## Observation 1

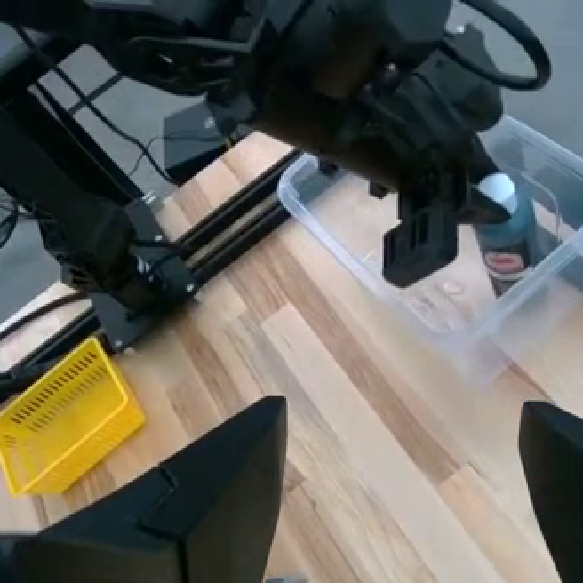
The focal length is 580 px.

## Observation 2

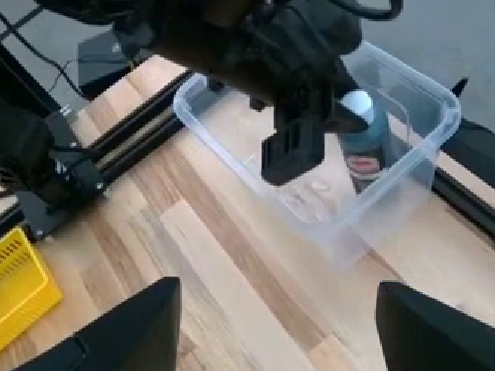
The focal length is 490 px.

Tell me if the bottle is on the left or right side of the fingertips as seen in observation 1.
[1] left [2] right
2
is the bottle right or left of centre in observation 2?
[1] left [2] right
2
